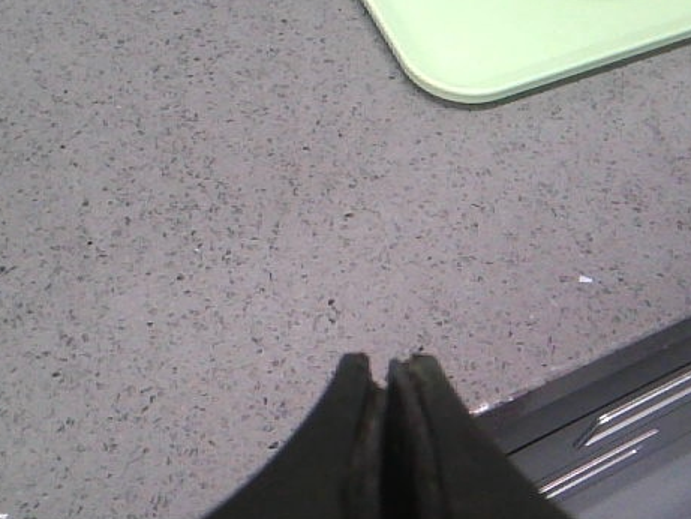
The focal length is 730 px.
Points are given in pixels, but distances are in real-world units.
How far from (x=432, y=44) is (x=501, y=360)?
0.550 ft

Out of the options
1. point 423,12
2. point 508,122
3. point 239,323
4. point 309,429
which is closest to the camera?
point 309,429

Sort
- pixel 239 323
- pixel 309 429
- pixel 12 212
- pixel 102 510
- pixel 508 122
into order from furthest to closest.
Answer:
pixel 508 122 → pixel 12 212 → pixel 239 323 → pixel 102 510 → pixel 309 429

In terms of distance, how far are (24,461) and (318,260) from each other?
0.409 ft

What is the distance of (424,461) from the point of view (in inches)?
3.40

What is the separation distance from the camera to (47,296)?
0.294 meters

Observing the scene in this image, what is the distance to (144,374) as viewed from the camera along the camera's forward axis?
0.277 meters

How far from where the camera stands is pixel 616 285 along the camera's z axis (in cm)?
29.4

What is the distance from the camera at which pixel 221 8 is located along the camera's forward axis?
1.232 ft

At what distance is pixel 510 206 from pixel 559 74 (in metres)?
0.081

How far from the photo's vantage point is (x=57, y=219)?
1.021ft

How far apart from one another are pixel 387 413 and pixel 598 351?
19.1 cm

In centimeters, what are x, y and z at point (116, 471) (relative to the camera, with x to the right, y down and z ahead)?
(-7.7, 7.2, 25.9)

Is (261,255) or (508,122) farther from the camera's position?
(508,122)

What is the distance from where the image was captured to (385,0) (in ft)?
1.230

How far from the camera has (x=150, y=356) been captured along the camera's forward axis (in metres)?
0.280

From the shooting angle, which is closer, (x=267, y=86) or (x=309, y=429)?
(x=309, y=429)

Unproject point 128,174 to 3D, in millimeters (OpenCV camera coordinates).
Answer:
(-93, -36, 323)

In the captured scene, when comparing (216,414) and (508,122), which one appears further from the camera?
(508,122)

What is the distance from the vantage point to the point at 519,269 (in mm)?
298

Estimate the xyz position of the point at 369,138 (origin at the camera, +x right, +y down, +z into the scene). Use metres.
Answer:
(0.011, -0.055, 0.333)

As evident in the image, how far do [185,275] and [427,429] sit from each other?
0.718 feet

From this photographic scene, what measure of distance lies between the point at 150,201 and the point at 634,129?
220mm
